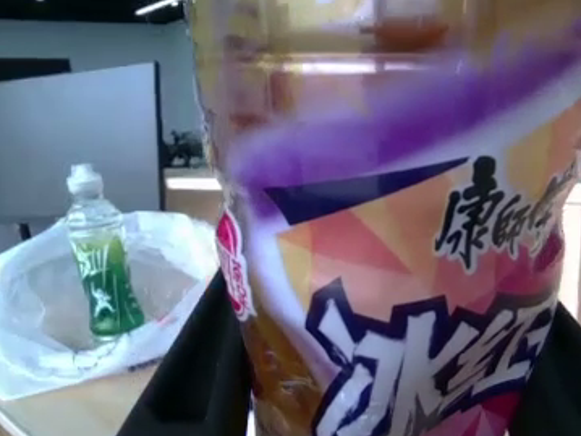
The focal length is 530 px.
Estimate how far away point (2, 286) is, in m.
0.705
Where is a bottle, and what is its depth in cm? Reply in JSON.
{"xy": [93, 218], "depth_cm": 67.0}
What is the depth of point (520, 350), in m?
0.086
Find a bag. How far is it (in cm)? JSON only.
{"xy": [34, 354], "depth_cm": 66.5}
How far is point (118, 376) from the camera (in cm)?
63.4
